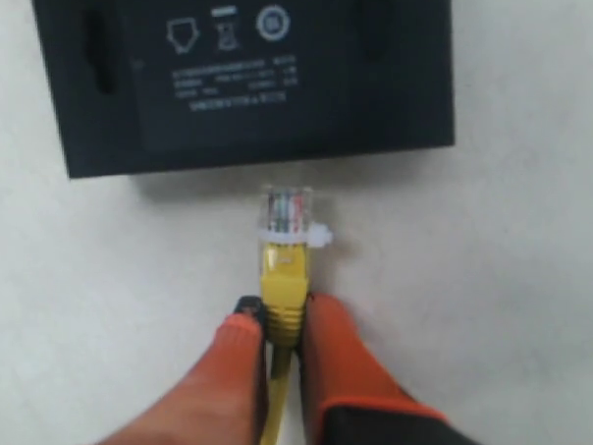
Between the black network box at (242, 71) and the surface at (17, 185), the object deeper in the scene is the surface at (17, 185).
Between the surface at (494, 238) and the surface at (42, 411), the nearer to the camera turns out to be the surface at (494, 238).
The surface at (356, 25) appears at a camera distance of 9 cm.
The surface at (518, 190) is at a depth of 11 cm.
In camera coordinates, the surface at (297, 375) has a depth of 13 cm.
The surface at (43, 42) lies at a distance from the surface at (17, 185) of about 5 cm.
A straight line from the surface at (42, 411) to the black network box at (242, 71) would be 13 cm long.
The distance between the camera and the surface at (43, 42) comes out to 10 cm.
